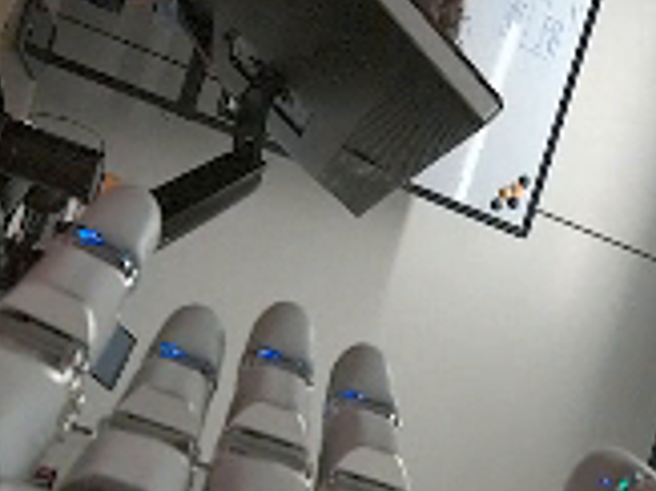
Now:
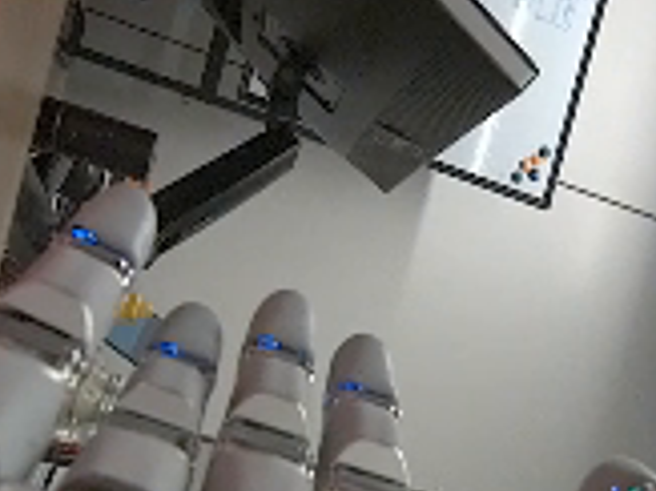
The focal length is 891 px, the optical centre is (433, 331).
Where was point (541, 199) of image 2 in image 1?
[520, 227]
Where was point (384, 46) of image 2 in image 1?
[351, 69]
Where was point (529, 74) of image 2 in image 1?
[493, 105]
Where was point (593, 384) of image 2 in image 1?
[567, 415]
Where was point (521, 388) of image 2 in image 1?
[494, 416]
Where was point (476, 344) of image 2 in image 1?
[451, 370]
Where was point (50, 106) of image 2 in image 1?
out of view
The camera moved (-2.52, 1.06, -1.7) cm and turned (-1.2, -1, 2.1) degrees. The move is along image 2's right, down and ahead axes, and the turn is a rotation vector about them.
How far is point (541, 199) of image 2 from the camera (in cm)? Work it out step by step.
In image 1: (520, 227)
Lens distortion: small, but non-square pixels can throw off triangulation
Depth by eye ≈ 222.8 cm
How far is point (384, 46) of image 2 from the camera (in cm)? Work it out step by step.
In image 1: (351, 69)
Lens distortion: small, but non-square pixels can throw off triangulation
Depth by eye ≈ 88.2 cm
